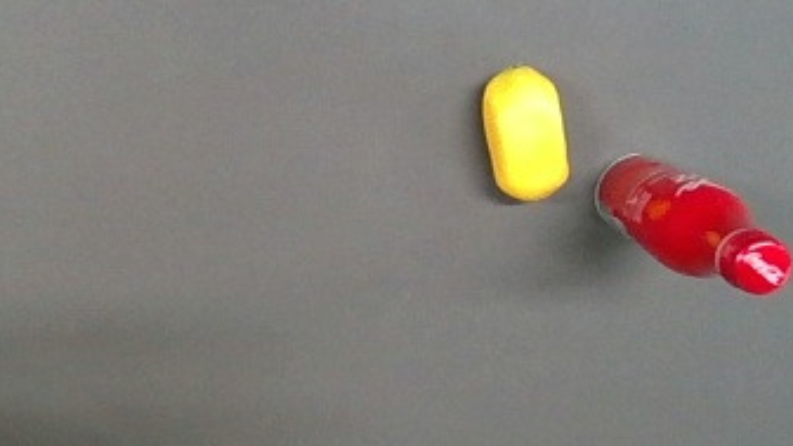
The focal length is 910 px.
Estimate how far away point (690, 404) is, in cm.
62.6
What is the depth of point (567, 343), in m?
0.618
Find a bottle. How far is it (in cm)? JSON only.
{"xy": [685, 218], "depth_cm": 46.2}
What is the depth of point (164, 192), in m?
0.602
